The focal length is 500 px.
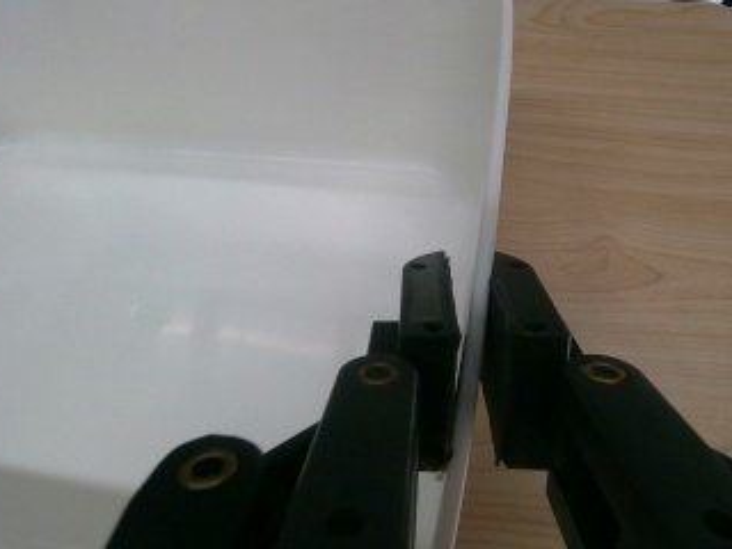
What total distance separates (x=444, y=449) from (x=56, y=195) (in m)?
0.24

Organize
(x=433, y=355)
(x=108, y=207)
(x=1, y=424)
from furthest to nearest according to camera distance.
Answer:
(x=108, y=207) > (x=1, y=424) > (x=433, y=355)

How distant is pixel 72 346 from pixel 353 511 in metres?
0.19

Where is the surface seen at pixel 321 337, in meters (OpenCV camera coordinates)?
(-0.016, 0.024, 0.190)

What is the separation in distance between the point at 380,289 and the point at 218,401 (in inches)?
2.84

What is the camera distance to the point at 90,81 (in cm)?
23.5

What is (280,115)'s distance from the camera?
22.3 centimetres

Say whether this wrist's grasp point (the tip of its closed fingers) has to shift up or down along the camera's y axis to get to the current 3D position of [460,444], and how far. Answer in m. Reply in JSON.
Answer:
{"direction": "down", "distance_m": 0.020}

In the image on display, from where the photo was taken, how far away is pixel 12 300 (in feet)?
0.72

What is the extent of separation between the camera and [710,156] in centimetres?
20.9

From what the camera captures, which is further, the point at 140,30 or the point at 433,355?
the point at 140,30

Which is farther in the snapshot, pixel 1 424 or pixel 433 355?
pixel 1 424

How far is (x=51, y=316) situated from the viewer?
214 millimetres

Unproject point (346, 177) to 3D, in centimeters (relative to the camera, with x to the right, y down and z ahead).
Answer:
(-0.8, -4.4, 22.9)

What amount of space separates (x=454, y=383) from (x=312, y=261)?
0.452 feet

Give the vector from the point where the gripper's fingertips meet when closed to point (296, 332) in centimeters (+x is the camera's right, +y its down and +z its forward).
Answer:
(-4.6, 1.6, 8.2)

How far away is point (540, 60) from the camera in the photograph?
0.842ft

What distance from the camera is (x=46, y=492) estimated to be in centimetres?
17.5

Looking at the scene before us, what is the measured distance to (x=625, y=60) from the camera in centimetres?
24.8

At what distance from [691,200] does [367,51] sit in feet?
0.49

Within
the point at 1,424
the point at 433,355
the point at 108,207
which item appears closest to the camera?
the point at 433,355

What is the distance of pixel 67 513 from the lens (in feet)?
0.55

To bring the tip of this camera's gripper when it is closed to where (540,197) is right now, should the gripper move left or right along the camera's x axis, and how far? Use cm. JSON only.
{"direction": "right", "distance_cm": 5.7}

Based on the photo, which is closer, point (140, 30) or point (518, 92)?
point (140, 30)

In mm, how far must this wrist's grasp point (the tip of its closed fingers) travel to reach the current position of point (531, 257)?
99

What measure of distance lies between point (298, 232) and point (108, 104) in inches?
4.42

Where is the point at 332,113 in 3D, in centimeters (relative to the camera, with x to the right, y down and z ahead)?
(-1.4, -6.9, 21.5)
